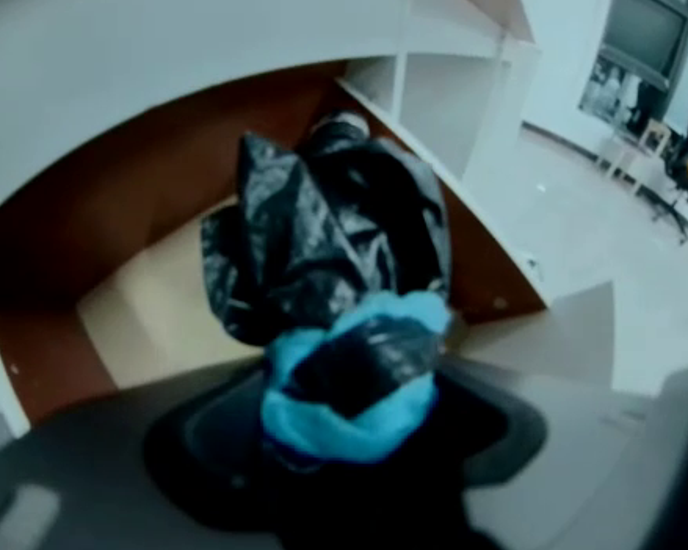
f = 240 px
Query: How much distance separates the camera from the drawer floor @ <141, 306>? Give it in centimetres. Not visible? Then just say "none".
Result: 15.0 centimeters.
